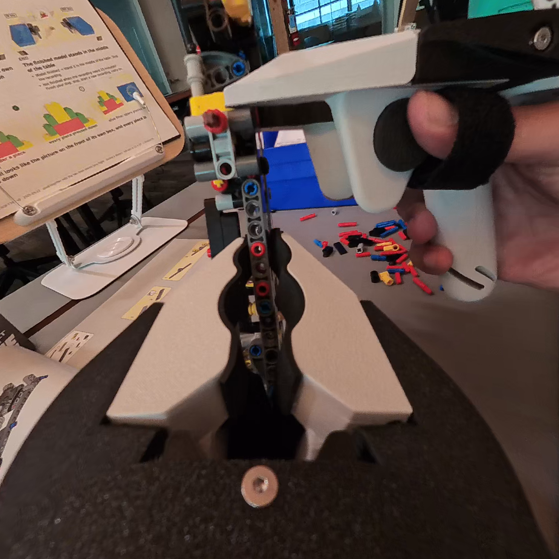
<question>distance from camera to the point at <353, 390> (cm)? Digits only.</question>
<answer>7.1</answer>
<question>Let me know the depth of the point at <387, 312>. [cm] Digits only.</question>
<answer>27.6</answer>
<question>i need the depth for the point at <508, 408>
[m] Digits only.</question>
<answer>0.195</answer>
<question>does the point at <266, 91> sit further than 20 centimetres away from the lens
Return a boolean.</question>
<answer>false</answer>
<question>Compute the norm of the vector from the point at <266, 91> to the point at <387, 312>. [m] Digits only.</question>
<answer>0.221</answer>
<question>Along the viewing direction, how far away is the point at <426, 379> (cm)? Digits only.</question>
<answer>7.4</answer>
